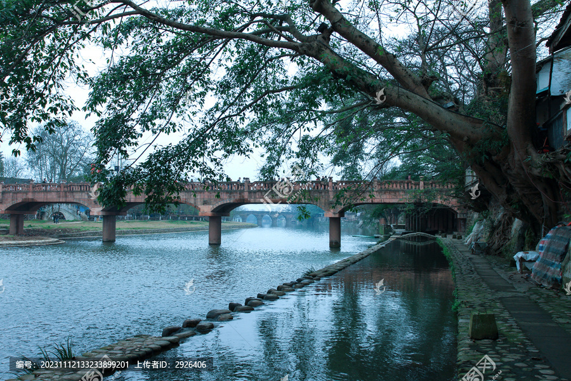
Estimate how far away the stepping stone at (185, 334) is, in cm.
715.8
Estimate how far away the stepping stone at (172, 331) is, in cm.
739.8
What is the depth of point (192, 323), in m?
7.91
